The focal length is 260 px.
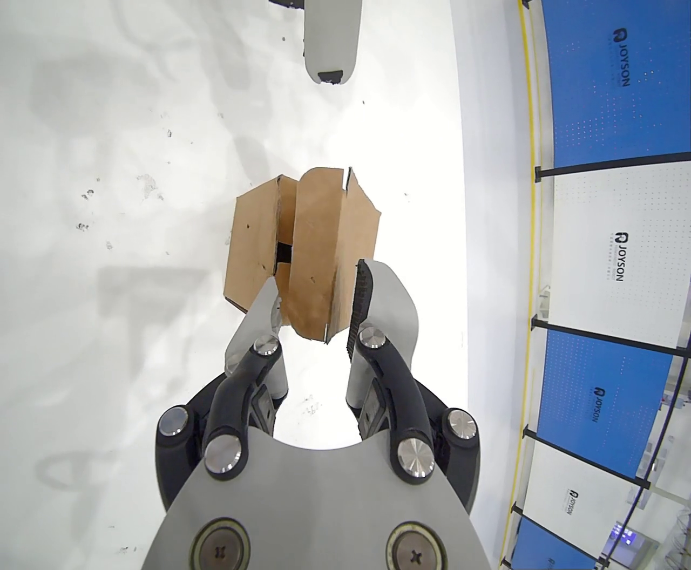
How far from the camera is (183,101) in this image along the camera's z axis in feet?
0.598

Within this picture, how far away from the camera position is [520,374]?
2.441 meters

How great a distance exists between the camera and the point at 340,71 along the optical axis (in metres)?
0.106

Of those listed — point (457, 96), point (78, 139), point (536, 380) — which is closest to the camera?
point (78, 139)

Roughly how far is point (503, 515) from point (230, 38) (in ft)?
14.932

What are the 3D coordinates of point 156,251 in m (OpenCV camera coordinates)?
(-0.125, -0.017, 0.184)

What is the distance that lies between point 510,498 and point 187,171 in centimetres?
443.2

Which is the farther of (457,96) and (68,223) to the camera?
(457,96)

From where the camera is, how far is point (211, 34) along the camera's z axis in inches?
7.31

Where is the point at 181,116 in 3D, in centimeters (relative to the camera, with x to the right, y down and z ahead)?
(-10.8, -11.5, 18.3)

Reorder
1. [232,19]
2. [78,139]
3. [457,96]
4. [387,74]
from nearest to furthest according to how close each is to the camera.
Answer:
1. [78,139]
2. [232,19]
3. [387,74]
4. [457,96]

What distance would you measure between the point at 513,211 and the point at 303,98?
219.7 centimetres

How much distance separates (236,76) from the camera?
0.199 m

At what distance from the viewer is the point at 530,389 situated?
8.081 ft

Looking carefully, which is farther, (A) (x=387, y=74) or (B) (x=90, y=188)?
(A) (x=387, y=74)

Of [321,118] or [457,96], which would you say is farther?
[457,96]

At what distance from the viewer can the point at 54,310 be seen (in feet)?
0.511

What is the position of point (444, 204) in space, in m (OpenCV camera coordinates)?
(0.161, -0.102, 0.366)

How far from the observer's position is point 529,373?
8.008 feet

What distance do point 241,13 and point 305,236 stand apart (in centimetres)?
21.2

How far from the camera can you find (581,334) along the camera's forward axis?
205.1cm

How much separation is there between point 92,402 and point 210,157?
0.634 feet

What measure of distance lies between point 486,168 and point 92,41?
193.0cm
